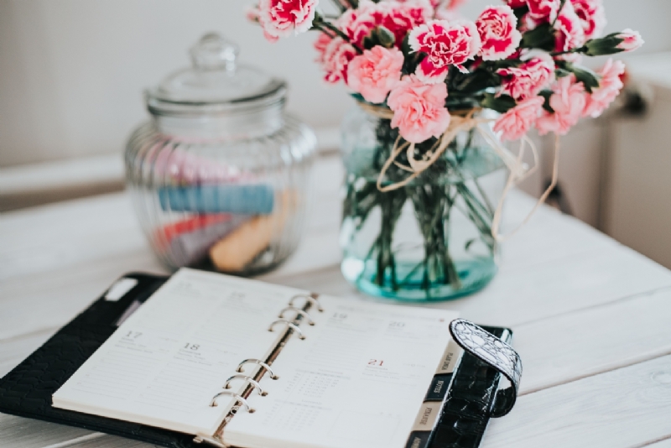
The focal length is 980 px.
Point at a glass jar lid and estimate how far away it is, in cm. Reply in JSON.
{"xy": [215, 83], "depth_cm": 70.8}
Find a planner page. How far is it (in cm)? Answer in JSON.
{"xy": [179, 352], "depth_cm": 59.9}
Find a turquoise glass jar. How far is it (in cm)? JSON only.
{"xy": [418, 216], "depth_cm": 65.1}
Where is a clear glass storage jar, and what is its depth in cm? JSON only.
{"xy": [221, 166], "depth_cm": 70.5}
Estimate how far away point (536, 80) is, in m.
0.583
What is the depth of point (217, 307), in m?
0.643
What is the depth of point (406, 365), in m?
0.584
